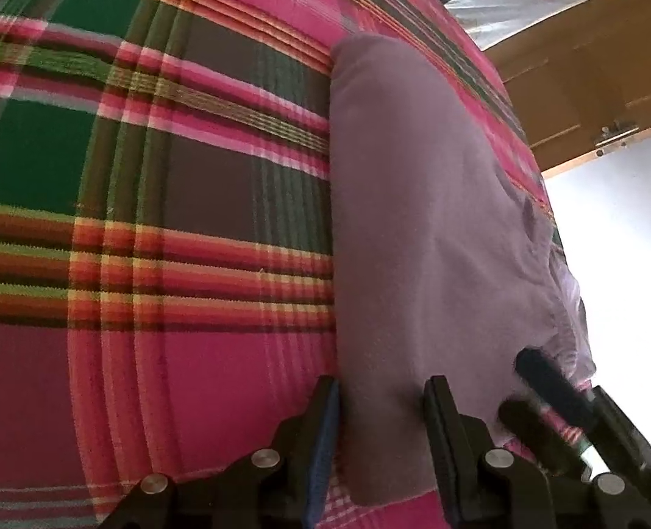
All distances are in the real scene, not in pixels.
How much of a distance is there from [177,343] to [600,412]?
206 mm

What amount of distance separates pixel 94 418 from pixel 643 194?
63.44 inches

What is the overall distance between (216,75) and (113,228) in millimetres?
83

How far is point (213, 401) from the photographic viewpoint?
3.95 inches

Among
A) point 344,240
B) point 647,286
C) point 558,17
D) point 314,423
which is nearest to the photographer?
point 314,423

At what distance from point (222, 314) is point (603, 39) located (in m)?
1.831

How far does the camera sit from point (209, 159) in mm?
127

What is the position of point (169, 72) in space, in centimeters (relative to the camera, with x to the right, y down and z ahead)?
(-6.4, -7.5, 12.5)

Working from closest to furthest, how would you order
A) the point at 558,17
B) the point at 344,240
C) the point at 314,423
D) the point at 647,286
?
the point at 314,423 < the point at 344,240 < the point at 647,286 < the point at 558,17

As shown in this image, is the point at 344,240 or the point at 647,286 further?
the point at 647,286

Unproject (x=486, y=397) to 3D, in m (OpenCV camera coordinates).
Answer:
(0.076, 0.064, 0.159)

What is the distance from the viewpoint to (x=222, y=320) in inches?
4.40

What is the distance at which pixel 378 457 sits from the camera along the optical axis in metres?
0.111

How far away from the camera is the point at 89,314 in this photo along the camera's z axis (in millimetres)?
85

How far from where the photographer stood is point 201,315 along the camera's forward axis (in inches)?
4.24

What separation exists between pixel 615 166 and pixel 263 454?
5.403 feet

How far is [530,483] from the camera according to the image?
60 mm

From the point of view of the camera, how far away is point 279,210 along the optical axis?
0.467 ft

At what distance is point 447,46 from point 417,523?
0.529m

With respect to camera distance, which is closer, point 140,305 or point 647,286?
point 140,305

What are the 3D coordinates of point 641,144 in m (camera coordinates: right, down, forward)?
(1.247, -0.525, 1.055)

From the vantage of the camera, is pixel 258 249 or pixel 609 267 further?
pixel 609 267

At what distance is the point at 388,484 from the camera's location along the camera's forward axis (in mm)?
109
